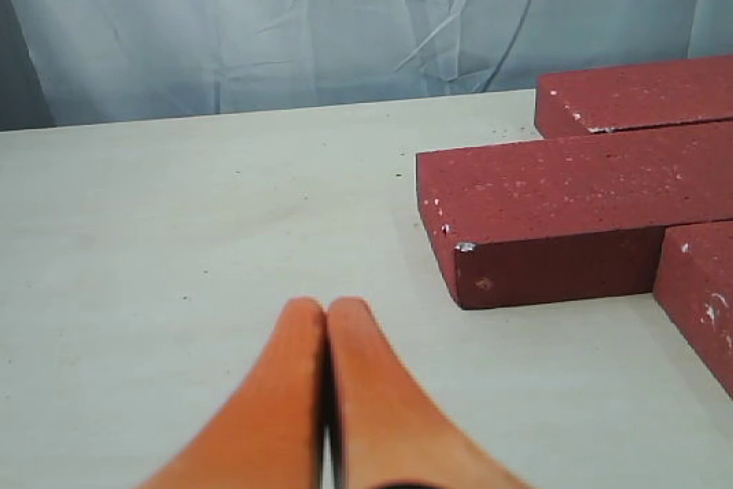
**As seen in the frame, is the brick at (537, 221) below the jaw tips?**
No.

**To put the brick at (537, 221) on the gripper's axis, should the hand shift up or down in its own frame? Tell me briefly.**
It's down in the gripper's frame.

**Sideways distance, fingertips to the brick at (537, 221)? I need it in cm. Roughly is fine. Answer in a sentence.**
Compared with the fingertips, the brick at (537, 221) sits off to the side by 13 cm to the right.

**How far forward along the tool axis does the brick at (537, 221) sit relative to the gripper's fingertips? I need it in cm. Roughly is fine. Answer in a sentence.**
The fingertips would draw even with the brick at (537, 221) after a forward move of 26 cm.

